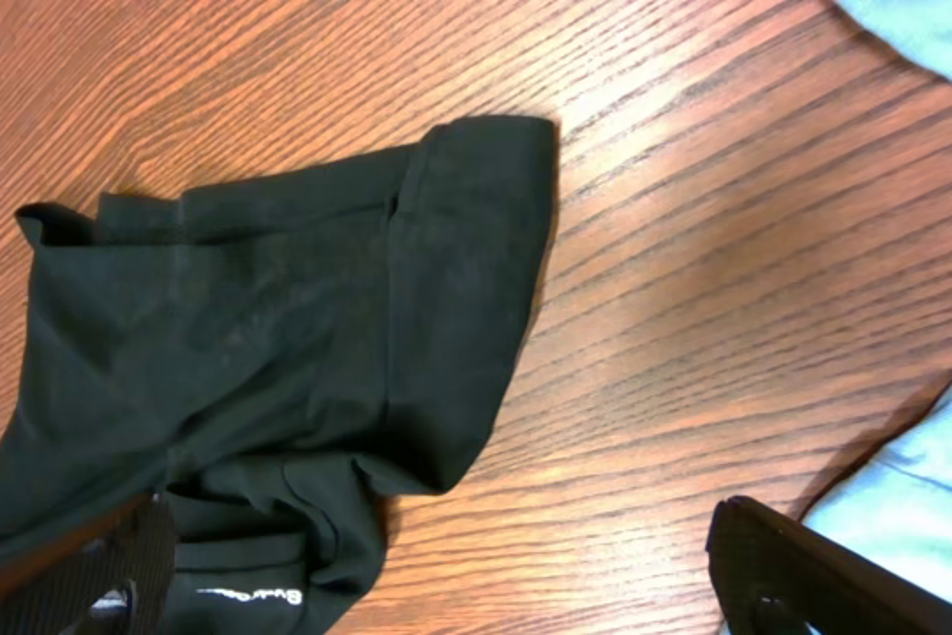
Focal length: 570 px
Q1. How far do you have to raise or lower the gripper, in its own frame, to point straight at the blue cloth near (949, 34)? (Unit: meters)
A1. 0.076 meters up.

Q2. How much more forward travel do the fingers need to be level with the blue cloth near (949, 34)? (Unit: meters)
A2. Around 0.104 meters.

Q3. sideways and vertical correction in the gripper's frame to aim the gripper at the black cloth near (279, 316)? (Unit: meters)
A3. 0.076 meters to the left / 0.040 meters down.

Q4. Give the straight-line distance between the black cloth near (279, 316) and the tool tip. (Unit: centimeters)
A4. Around 19.0 centimeters.

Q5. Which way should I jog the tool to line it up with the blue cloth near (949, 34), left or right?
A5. Right.

